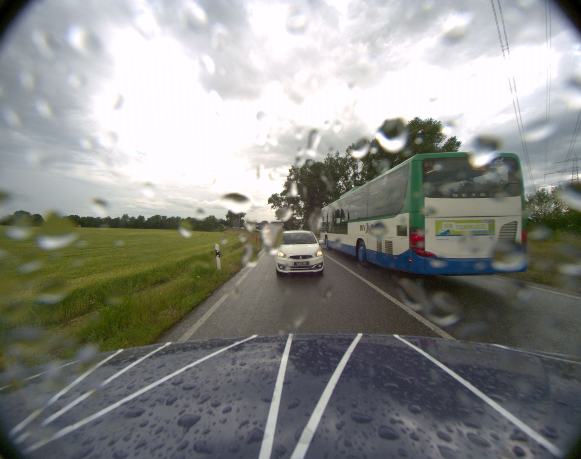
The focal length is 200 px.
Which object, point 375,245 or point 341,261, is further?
point 341,261

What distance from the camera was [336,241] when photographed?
11.3 metres

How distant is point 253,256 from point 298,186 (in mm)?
65897

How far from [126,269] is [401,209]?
1280cm

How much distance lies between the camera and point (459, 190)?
3.19 m

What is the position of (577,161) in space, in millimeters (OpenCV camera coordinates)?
(5056, -1237, 3610)

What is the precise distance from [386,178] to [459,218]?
2.70 m

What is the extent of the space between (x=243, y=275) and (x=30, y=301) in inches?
235

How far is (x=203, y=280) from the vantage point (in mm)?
5981

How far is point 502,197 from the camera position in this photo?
2998 mm

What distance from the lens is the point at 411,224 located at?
14.5 ft

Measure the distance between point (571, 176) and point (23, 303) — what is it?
1242 centimetres

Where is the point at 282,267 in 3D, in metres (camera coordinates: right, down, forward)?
(-0.28, 1.08, 6.29)

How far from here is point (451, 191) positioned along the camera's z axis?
11.0ft

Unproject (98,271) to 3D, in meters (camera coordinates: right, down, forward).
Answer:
(-10.09, 2.06, 10.68)

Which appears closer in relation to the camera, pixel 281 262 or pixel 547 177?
pixel 547 177

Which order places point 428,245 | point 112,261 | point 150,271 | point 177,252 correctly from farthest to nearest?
point 177,252 > point 112,261 > point 150,271 > point 428,245

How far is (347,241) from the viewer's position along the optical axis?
9.15m

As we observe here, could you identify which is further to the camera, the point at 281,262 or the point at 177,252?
the point at 177,252

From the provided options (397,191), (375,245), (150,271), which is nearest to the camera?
(375,245)

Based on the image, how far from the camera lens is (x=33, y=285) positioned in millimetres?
7937

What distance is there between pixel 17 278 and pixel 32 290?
10.9ft

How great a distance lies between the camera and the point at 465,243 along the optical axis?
318cm
